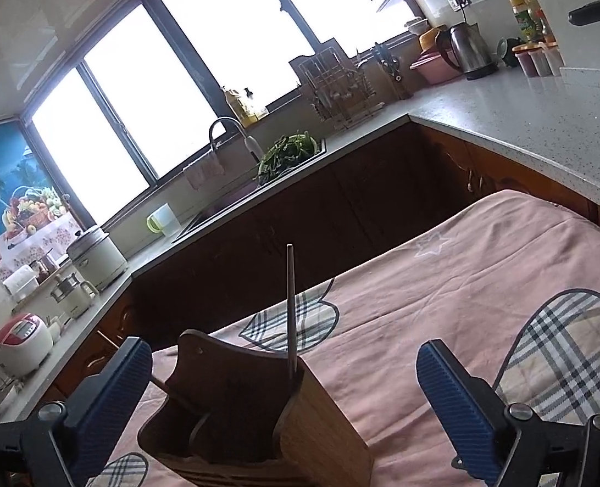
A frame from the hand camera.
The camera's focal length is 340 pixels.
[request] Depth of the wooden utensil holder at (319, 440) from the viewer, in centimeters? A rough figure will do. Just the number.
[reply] 19
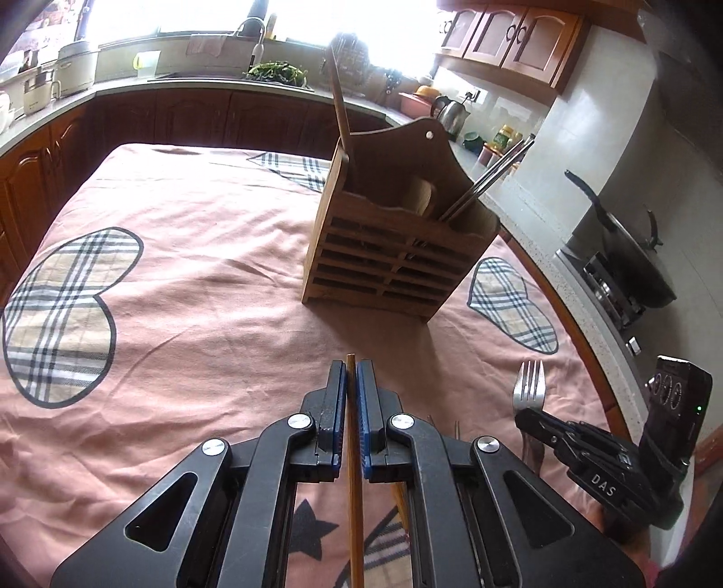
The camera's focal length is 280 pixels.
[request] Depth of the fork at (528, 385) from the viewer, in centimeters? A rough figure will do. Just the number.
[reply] 18
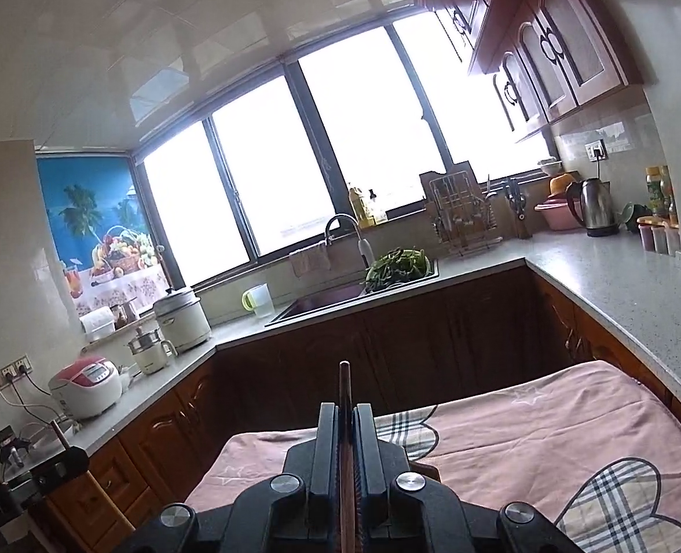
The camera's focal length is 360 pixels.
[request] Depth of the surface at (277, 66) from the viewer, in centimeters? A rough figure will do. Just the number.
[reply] 197
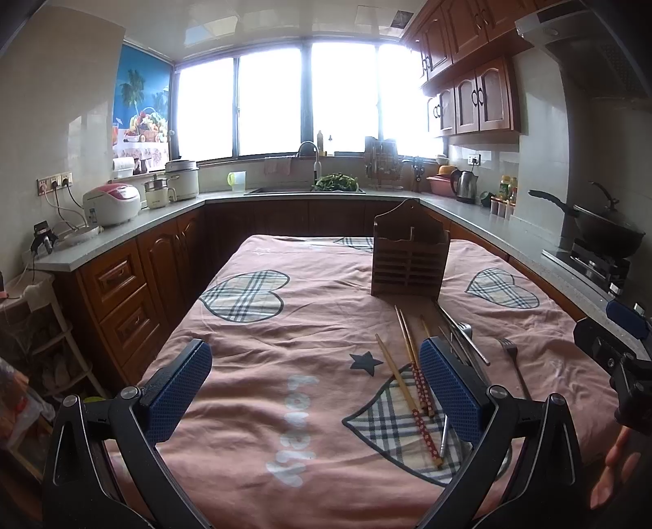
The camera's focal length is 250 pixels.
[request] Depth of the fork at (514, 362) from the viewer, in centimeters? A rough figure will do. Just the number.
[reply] 27
